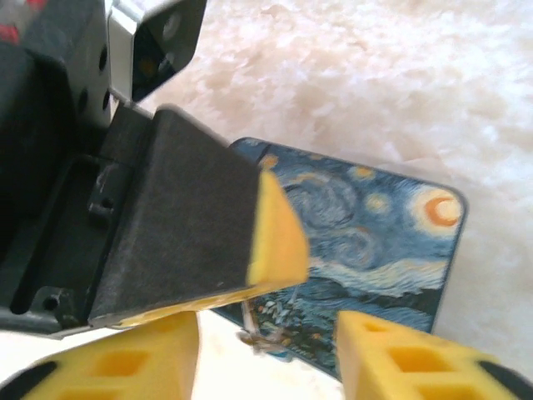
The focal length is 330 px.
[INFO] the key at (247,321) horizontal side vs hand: left
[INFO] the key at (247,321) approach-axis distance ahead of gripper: 7.6 centimeters
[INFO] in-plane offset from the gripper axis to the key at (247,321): left: 1.2 centimeters, then down: 7.5 centimeters
